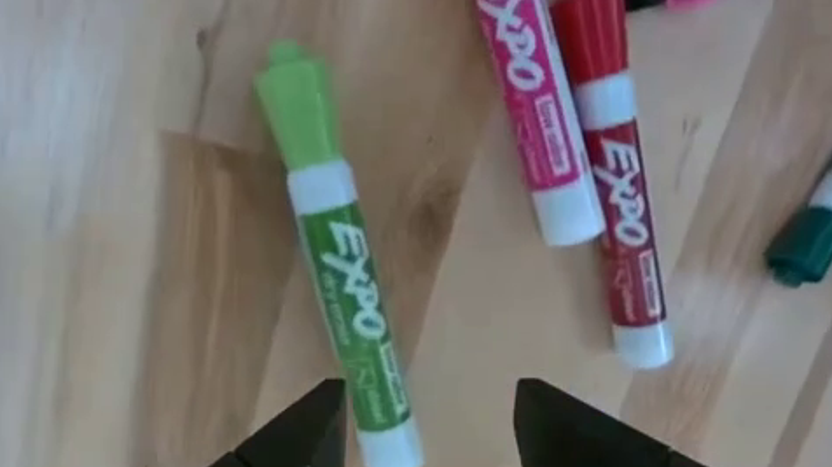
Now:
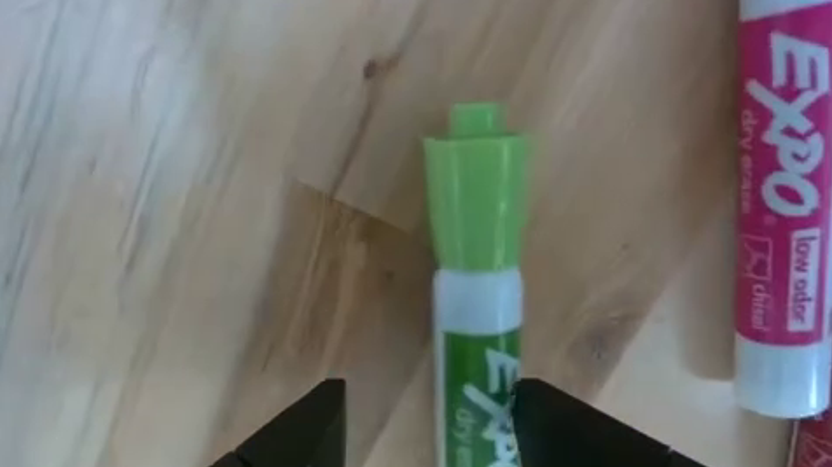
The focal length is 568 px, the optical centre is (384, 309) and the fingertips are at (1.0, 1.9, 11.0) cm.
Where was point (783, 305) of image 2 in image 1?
[546, 155]
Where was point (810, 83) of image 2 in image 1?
out of view
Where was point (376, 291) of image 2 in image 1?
[246, 206]
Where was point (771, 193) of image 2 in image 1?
[513, 75]
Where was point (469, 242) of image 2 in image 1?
[302, 144]
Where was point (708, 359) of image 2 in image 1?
[520, 215]
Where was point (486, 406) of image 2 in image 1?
[341, 267]
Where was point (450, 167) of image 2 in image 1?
[274, 88]
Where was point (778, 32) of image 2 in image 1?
out of view
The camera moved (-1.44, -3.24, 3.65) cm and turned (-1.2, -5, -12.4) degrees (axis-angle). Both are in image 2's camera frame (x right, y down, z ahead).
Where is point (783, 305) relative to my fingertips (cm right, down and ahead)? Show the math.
Match in image 1: (546, 155)
Lens distortion: small
With the camera's turn undone = (546, 155) rotated by (1.2, 5, 12.4) degrees = (634, 182)
Disparity in x = 634 - 783 = -149 px
Pixels from centre = 634 - 384 = 250 px
Depth = (focal length * move right - pixels from centre * move ahead) / disparity = (568 * (-1.44) - 250 * 3.65) / (-149) = (-817.92 - 912.5) / (-149) = -1730.42 / (-149) = 11.6 cm
Right of the camera ~ 8.3 cm
Down from the camera ~ -0.1 cm
Offset = (right, down, depth) - fingertips = (8.3, -0.1, 11.6) - (1.0, 1.9, 11.0) = (7.3, -2.0, 0.6) cm
Between the fingers? no
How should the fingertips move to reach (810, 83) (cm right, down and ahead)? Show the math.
Match in image 1: out of view, so can't triangulate
Depth ~ 9.8 cm
Right of the camera = (x - centre x) * depth / focal length = (810 - 384) * 9.8 / 568 = 7.4 cm
Down from the camera = (y - centre y) * depth / focal length = (83 - 309) * 9.8 / 568 = -3.9 cm
Offset = (right, down, depth) - fingertips = (7.4, -3.9, 9.8) - (1.0, 1.9, 11.0) = (6.4, -5.8, -1.2) cm
Between the fingers? no
